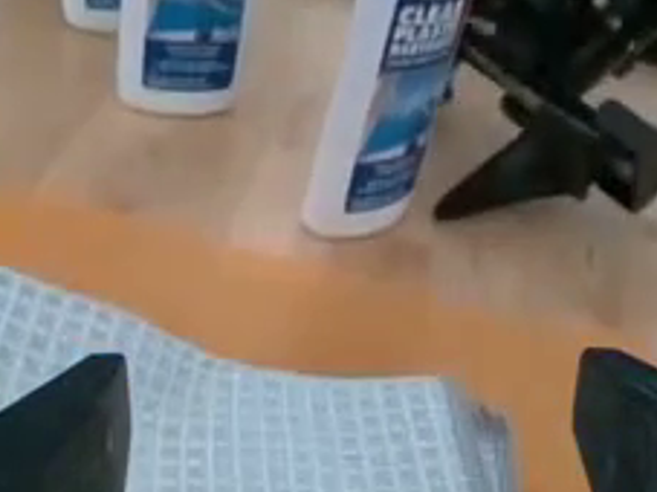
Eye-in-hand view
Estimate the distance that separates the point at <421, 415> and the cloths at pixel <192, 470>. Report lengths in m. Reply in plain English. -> Roughly 0.070 m in a straight line.
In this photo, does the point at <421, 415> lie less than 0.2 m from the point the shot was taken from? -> No.
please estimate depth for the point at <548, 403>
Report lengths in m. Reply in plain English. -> Somewhere near 0.341 m.
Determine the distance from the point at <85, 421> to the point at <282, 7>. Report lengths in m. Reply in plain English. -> It's about 0.573 m.
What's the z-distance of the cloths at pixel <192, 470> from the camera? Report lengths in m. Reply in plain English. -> The cloths at pixel <192, 470> sits about 0.247 m away.
